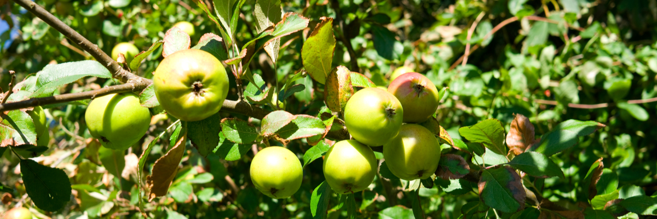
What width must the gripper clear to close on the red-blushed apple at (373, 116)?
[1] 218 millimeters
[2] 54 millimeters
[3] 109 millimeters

[2] 54 millimeters

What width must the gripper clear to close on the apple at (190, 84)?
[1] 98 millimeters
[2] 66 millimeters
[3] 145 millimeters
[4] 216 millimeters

[2] 66 millimeters

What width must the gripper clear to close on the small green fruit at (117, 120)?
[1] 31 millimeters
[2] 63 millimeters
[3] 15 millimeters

[2] 63 millimeters

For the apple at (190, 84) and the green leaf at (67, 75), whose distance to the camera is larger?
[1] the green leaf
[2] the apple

[1] the green leaf

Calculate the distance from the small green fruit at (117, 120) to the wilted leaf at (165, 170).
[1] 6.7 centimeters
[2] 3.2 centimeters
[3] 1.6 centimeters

[1] 6.7 centimeters

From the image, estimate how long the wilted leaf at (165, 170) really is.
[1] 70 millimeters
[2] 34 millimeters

[1] 70 millimeters

